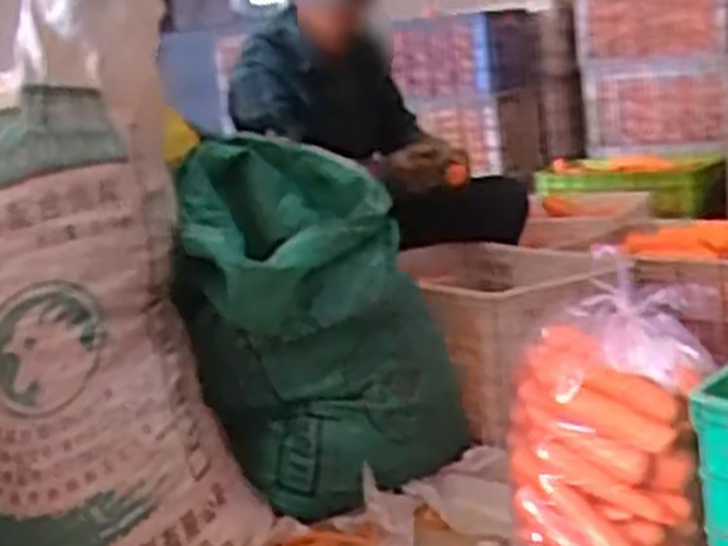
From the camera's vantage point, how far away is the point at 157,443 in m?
1.35

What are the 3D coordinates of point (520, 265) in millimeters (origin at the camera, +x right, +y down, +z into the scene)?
(317, -15, 2123)

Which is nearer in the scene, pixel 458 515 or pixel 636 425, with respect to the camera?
pixel 636 425

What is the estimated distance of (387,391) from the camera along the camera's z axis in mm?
1552

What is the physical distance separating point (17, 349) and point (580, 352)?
2.256 feet

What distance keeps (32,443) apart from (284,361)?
0.36 meters

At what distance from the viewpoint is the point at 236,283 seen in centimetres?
140.3

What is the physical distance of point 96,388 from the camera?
131.5 centimetres

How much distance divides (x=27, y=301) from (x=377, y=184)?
55.9 centimetres

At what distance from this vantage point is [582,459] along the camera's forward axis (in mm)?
1189

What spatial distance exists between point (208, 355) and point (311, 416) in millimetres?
171

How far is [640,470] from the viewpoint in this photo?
3.893ft

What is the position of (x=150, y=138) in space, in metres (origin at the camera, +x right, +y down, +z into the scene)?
(-0.291, -0.183, 1.427)

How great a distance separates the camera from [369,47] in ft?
7.17

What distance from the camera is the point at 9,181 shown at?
130.0 cm

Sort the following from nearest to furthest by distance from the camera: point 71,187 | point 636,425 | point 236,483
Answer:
1. point 636,425
2. point 71,187
3. point 236,483

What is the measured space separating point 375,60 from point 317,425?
3.291 ft

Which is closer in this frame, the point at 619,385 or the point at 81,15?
the point at 619,385

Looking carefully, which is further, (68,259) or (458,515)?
(458,515)

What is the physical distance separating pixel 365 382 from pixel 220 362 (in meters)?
0.21

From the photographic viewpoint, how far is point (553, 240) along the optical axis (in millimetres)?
2336

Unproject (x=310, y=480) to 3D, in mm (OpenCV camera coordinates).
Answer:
(-78, 299, 1504)

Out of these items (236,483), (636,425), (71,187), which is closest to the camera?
(636,425)
